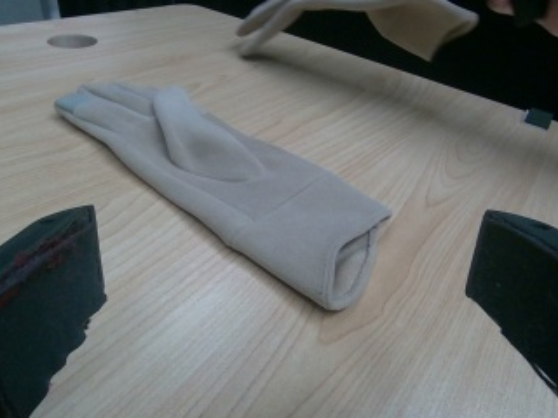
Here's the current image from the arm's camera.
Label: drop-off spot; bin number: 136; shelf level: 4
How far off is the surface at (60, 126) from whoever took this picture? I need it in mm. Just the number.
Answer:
252
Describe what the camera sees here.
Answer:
A beige glove lies on a light wood-grain table, with its open cuff facing the camera. Another similar glove is near the top edge, partly out of view. Two dark jaws reach in from the left and right sides, and the background is mostly black.
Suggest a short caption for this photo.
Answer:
Pair of beige gloves at a wooden table
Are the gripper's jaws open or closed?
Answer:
The gripper is open, with its two jaws well apart.
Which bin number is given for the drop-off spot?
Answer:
Bin 136
